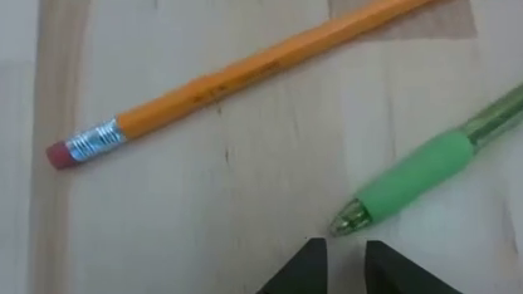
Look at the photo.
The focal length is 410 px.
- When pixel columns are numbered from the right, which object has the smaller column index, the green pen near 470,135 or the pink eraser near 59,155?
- The green pen
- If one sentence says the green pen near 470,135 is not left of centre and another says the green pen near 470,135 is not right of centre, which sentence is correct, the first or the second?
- The first
